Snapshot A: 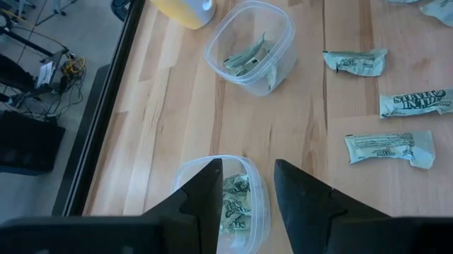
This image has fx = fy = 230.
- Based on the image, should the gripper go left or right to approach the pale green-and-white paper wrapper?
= right
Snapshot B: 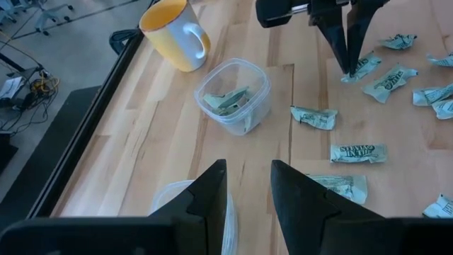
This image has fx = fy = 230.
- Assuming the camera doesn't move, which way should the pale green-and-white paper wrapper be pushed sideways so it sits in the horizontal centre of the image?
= left
